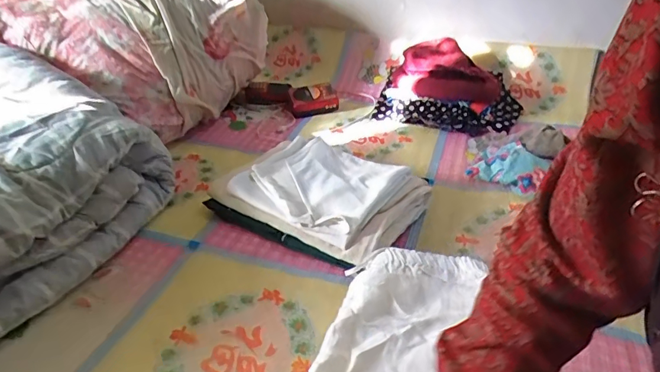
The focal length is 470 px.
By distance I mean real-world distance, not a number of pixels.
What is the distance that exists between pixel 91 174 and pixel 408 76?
728 mm

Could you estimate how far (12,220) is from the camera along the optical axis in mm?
619

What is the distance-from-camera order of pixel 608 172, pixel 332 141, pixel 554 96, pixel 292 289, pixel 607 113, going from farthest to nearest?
pixel 554 96
pixel 332 141
pixel 292 289
pixel 608 172
pixel 607 113

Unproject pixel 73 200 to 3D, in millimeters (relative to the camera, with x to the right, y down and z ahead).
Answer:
(-382, 22, 697)

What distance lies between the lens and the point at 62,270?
68.0cm

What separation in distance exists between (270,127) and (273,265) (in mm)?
482

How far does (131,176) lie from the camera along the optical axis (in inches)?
30.71

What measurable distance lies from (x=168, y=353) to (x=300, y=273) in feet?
0.69

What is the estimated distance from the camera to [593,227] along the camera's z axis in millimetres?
277

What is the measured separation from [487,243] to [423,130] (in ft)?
1.33

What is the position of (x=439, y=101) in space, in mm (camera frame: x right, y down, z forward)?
(252, -194, 1074)

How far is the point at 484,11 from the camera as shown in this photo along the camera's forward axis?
1.28 meters

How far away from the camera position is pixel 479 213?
83.2cm

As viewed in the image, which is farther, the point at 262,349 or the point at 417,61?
the point at 417,61

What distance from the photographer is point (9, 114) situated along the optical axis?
0.81m

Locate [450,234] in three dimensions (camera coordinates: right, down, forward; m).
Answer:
(0.204, 0.083, 0.790)

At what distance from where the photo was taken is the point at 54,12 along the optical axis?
0.97 meters

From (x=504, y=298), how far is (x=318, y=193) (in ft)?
1.46

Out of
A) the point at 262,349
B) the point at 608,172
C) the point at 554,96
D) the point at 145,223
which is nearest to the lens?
the point at 608,172

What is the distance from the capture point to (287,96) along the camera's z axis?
1225 mm

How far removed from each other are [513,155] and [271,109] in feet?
1.96

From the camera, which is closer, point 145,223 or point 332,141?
point 145,223

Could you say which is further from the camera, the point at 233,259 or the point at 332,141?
the point at 332,141
